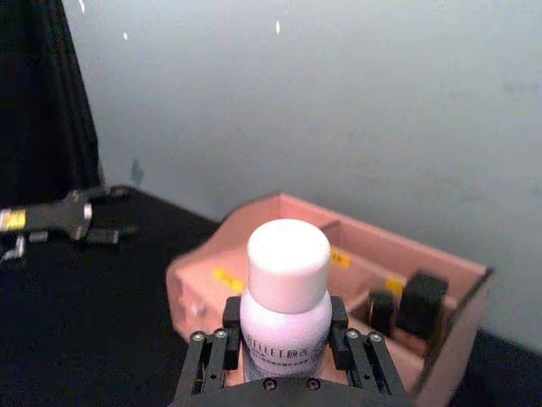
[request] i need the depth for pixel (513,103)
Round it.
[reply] 13 inches
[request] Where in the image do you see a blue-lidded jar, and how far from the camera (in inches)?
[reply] no blue-lidded jar in this image
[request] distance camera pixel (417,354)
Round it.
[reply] 10 inches
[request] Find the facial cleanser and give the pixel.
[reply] (285,298)
